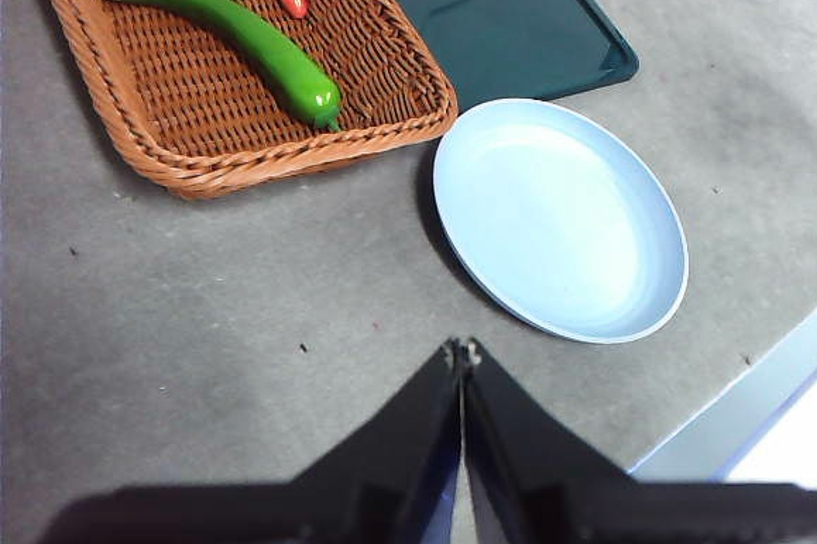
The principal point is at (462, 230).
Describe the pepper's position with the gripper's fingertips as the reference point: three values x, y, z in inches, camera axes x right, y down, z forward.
(-5.3, -5.9, 10.2)
